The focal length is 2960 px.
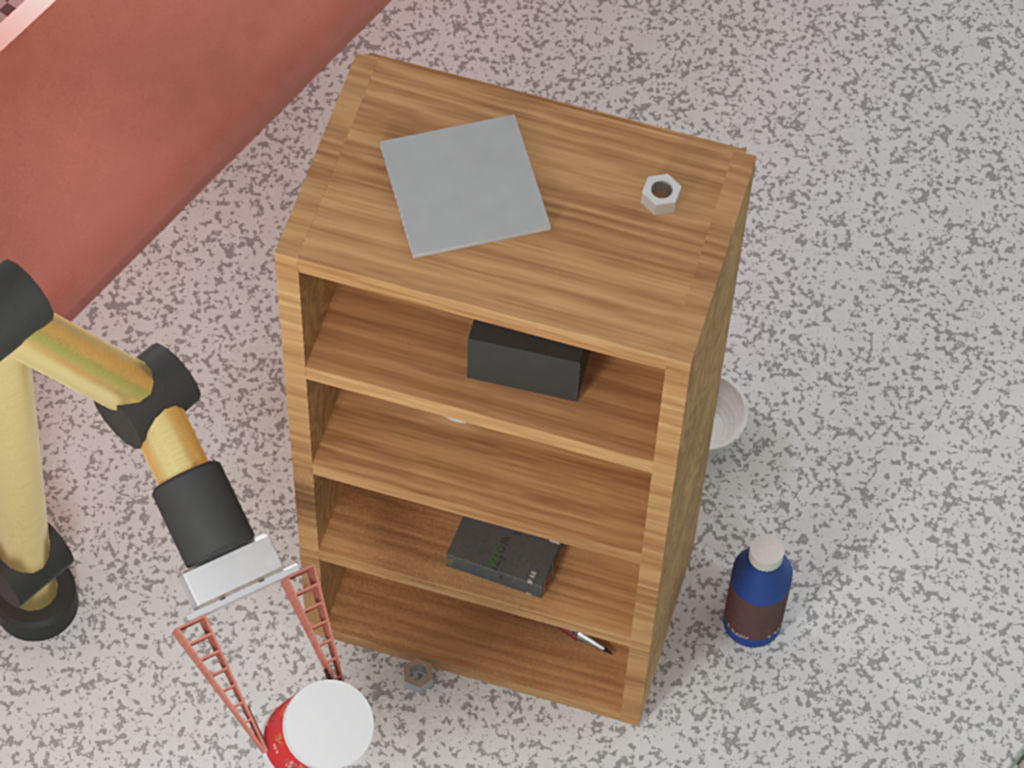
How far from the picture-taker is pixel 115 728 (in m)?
2.651

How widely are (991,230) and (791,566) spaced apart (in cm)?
49.7

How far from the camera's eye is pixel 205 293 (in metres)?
2.888

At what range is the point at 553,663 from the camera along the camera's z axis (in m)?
2.674

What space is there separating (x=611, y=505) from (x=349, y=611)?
38.2cm

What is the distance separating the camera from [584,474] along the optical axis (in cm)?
242.4

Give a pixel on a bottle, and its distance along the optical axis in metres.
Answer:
[319,727], 2.225 metres

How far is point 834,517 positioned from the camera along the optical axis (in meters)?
2.777

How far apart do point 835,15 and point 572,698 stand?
0.838m

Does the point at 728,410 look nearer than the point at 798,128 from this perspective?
Yes

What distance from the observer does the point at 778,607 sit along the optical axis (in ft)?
8.680

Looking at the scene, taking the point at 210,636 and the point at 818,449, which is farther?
the point at 818,449

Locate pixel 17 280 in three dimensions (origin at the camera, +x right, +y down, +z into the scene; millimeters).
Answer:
(-367, -77, 2197)

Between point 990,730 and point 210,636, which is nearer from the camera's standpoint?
point 210,636

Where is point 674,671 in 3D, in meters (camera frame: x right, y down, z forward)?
(0.148, 0.261, 2.692)

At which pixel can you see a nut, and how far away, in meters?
(664, 186), 2.193 meters

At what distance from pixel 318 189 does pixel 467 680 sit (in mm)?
649

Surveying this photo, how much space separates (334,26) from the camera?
304.8 centimetres

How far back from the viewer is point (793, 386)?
2849 millimetres
